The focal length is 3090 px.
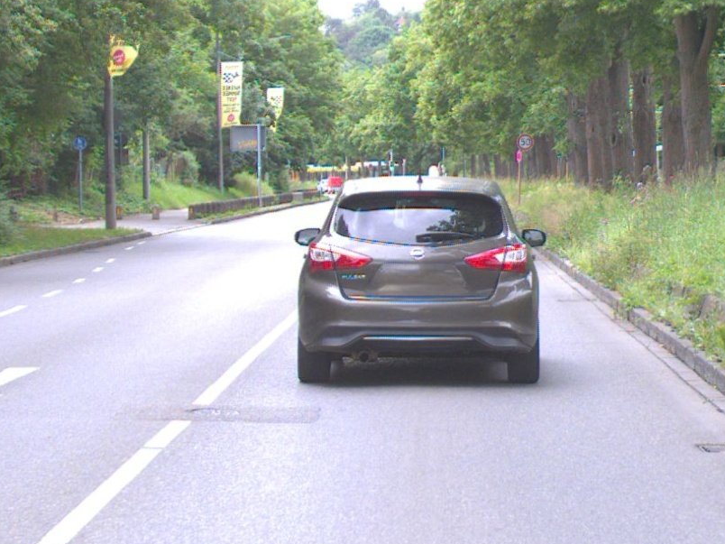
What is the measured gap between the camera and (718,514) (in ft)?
45.7

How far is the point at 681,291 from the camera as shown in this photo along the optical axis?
32.5 metres

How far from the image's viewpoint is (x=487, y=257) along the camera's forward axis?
2149 cm

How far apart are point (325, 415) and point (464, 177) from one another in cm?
369

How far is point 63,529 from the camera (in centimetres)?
1321

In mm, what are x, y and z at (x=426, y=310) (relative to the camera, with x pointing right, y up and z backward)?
(443, -263, -21341)

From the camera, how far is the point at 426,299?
21.3 meters

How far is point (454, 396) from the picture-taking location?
21160 millimetres

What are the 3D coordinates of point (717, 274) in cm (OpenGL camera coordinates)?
(359, -2, -3114)

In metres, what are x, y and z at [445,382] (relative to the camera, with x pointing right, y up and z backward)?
(0.60, -0.80, -22.53)

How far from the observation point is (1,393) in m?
21.3

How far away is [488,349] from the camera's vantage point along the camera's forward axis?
2138 centimetres

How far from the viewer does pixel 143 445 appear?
56.6ft
